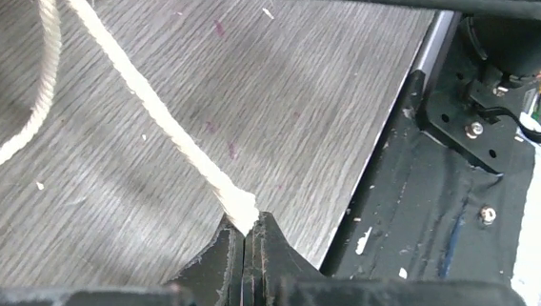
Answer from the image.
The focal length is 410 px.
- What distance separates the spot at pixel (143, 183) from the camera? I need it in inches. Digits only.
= 7.4
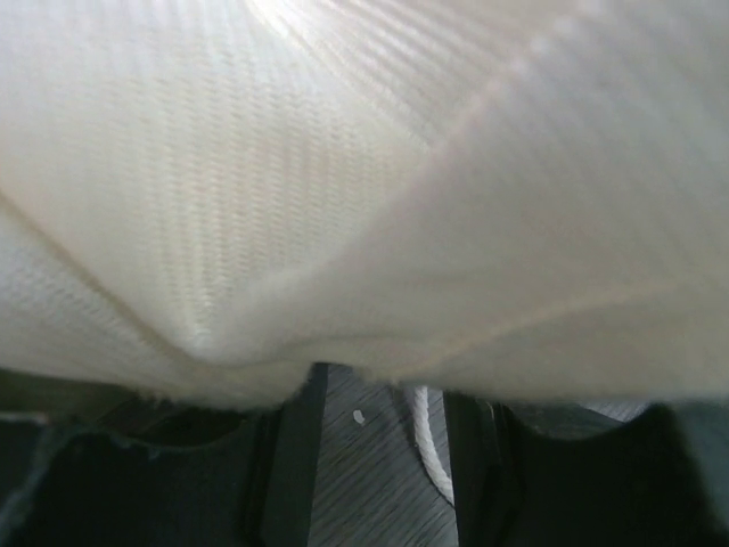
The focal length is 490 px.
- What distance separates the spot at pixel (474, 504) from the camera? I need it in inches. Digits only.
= 3.8
